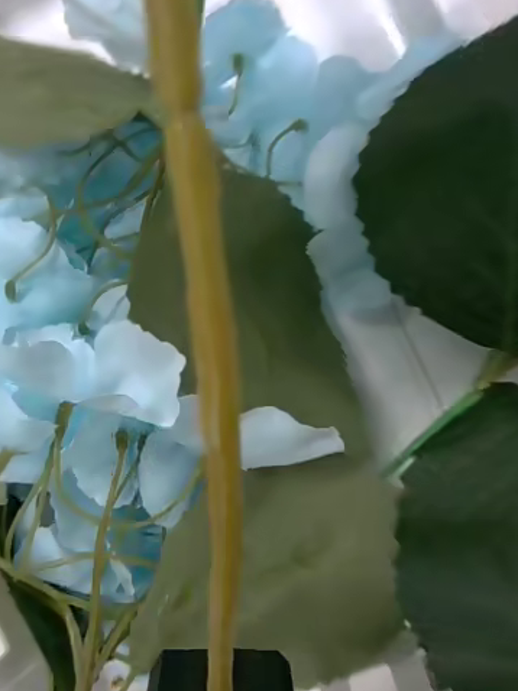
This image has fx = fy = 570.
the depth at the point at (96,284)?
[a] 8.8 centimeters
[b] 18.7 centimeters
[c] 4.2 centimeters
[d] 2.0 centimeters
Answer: b
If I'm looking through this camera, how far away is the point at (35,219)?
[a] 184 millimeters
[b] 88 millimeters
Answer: a
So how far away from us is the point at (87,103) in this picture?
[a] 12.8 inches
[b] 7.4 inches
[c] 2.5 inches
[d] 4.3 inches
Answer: b
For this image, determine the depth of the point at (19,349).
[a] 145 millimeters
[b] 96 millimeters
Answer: a
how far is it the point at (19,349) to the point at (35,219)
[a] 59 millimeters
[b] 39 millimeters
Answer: a
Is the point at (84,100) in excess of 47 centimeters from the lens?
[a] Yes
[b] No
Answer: b
